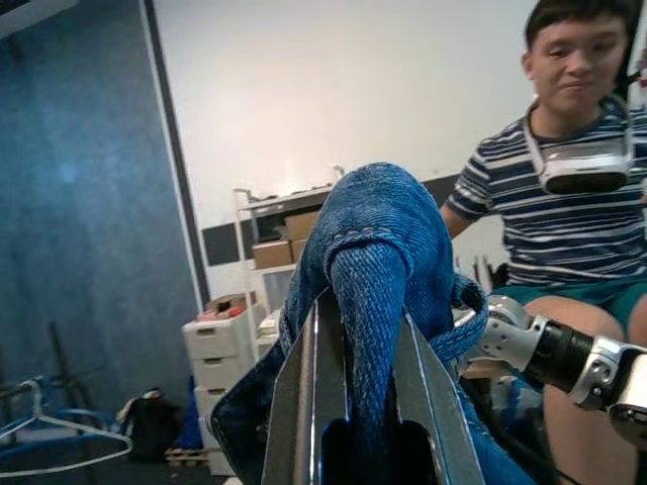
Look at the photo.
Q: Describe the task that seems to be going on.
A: A robot gripper is holding up a piece of denim, seemingly to handle or hang a garment.
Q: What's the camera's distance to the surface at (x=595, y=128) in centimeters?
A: ~81.4 cm
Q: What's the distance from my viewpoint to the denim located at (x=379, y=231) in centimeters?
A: ~8.6 cm
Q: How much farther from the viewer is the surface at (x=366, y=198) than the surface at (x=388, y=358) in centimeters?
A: ~2.9 cm
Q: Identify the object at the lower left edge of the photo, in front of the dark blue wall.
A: It is a white clothes hanger.
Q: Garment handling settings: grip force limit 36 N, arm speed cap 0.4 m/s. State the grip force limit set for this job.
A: The grip force limit is 36 N.
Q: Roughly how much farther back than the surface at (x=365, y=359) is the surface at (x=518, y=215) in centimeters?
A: ~87.9 cm
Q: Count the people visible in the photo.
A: One person.
